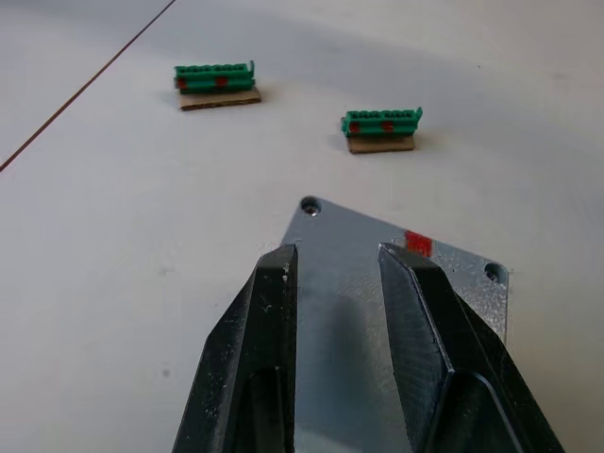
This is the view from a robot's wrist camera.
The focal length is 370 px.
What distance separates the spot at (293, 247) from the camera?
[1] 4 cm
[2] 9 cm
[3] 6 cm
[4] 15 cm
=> 2
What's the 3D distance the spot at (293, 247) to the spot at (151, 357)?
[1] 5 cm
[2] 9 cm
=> 2
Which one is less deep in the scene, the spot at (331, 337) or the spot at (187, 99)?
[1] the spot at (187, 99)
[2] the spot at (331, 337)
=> 2
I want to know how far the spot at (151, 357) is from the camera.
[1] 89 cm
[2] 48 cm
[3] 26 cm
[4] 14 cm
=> 4
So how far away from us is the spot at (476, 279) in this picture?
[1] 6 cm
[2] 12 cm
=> 2
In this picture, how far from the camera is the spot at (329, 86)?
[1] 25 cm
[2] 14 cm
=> 1
